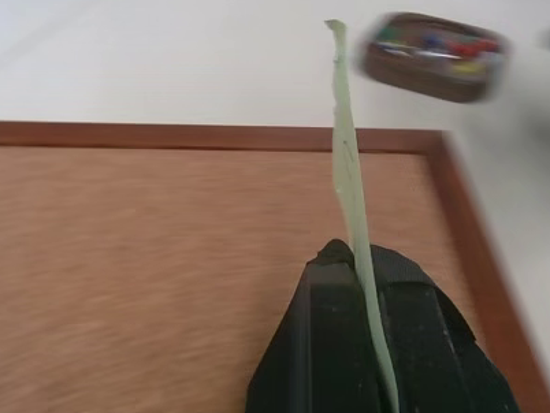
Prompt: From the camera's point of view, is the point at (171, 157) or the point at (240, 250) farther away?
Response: the point at (171, 157)

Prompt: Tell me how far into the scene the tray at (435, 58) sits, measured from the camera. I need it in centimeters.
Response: 33.1 centimetres

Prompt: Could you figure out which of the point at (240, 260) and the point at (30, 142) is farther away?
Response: the point at (30, 142)

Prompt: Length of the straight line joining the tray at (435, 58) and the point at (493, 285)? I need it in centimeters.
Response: 18.0 centimetres

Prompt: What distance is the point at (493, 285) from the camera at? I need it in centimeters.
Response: 20.0 centimetres

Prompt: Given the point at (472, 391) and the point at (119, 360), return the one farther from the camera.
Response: the point at (119, 360)

